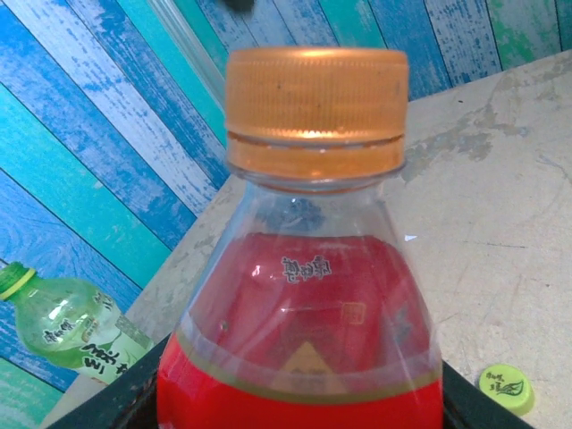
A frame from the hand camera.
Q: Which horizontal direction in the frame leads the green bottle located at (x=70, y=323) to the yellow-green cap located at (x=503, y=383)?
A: right
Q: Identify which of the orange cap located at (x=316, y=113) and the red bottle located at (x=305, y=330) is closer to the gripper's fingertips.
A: the red bottle
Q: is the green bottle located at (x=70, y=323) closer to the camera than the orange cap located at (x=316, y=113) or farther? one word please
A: farther
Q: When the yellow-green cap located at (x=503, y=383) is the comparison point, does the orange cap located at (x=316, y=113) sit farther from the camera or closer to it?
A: closer
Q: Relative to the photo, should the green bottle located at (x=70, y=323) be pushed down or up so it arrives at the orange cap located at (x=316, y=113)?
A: up
